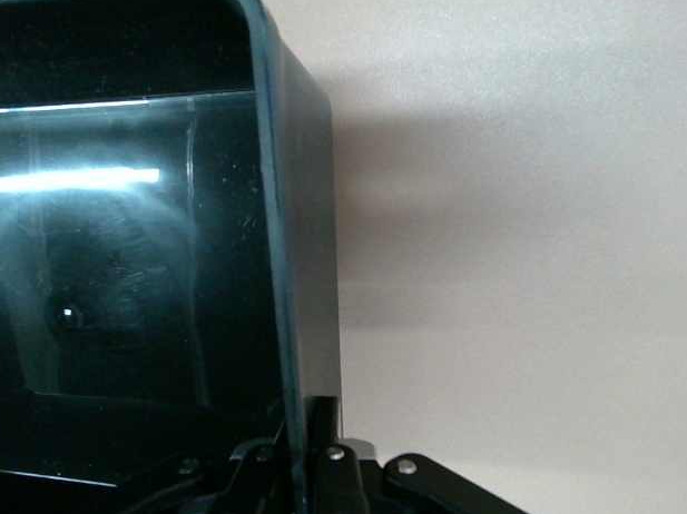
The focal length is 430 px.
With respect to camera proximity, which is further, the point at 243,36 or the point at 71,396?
the point at 71,396

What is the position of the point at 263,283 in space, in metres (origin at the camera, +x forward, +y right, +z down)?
(0.225, -0.042, 0.014)

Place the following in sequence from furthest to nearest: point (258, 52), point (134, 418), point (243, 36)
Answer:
point (134, 418)
point (243, 36)
point (258, 52)

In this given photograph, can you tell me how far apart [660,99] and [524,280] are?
10.9 cm

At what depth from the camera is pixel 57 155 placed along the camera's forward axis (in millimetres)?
224

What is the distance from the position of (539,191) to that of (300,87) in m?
0.160

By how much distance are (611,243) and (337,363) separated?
0.528 ft

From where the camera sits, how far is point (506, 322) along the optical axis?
0.257 m

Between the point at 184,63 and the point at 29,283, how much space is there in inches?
7.08

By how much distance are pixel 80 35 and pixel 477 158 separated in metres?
0.181

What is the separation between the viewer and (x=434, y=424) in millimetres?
291

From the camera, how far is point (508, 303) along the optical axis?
9.96 inches

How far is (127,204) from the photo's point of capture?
227mm

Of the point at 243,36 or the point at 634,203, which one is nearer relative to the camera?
the point at 243,36

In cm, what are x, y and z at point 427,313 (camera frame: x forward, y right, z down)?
(26.4, 5.1, 3.5)

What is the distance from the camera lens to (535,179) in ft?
0.746

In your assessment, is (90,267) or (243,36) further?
(90,267)

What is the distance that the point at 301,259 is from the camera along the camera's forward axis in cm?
11.6

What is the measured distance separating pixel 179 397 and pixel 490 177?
0.723ft

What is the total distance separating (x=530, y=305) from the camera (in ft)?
0.823

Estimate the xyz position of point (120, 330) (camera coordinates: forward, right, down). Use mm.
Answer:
(252, -132, 44)

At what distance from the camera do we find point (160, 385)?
259mm

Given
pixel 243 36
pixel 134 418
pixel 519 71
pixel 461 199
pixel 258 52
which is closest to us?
pixel 258 52
